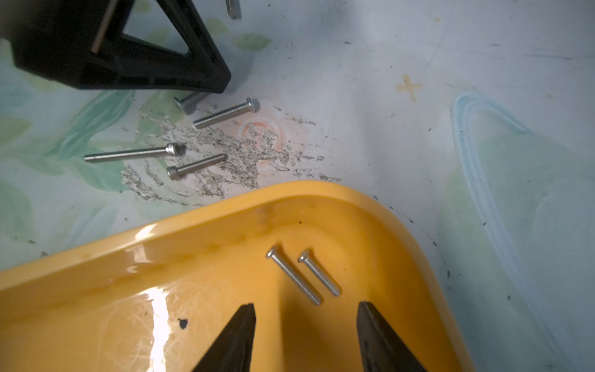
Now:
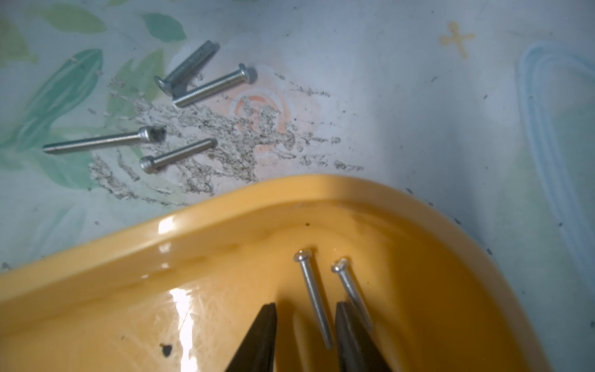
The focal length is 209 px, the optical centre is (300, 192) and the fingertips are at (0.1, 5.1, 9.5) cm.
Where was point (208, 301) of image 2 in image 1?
[218, 283]
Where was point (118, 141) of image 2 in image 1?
[148, 153]
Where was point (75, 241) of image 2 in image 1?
[106, 234]
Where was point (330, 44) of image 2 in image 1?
[316, 86]
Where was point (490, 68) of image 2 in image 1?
[433, 109]
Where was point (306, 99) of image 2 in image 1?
[298, 127]
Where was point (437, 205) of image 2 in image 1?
[396, 208]
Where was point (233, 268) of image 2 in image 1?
[239, 256]
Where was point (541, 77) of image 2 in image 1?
[468, 117]
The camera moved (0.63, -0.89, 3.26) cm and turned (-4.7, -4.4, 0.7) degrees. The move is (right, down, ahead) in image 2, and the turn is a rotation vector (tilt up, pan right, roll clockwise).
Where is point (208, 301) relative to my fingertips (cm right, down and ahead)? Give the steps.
Match in image 1: (218, 283)
Lens distortion: small
Corrected for the turn = (218, 283) rotated by (4.7, 4.4, -0.7) degrees = (239, 262)
Parallax in y = 262 - 301 = -39 px
Pixels from centre = 262 - 192 = 70 px
Depth = (focal length * move down - pixels from centre * move ahead) / parallax = (209 * (-0.89) - 70 * 3.26) / (-39) = (-186.01 - 228.2) / (-39) = -414.21 / (-39) = 10.6 cm
Right of the camera ~ -4.7 cm
Down from the camera ~ 5.1 cm
From the fingertips = (right, down, depth) - fingertips = (-4.7, 5.1, 10.6) - (0.1, 5.1, 9.5) = (-4.8, 0.0, 1.1) cm
Would the fingertips close on that exact spot? maybe
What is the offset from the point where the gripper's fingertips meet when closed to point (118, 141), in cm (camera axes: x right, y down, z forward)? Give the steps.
Match in image 1: (148, 153)
Lens distortion: small
Corrected for the turn = (148, 153) rotated by (4.7, 4.4, -0.7) degrees = (168, 139)
Parallax in x = 168 - 118 = 50 px
Pixels from centre = 168 - 300 = -132 px
Depth = (focal length * move right - pixels from centre * move ahead) / parallax = (209 * 0.63 - (-132) * 3.26) / 50 = (131.67 - (-430.32)) / 50 = 561.99 / 50 = 11.2 cm
Right of the camera = (x - centre x) * depth / focal length = (118 - 300) * 11.2 / 209 = -9.8 cm
Down from the camera = (y - centre y) * depth / focal length = (141 - 192) * 11.2 / 209 = -2.7 cm
From the fingertips = (right, down, depth) - fingertips = (-9.8, -2.7, 11.2) - (0.1, 5.1, 9.5) = (-9.9, -7.8, 1.7) cm
Would the fingertips close on that exact spot? no
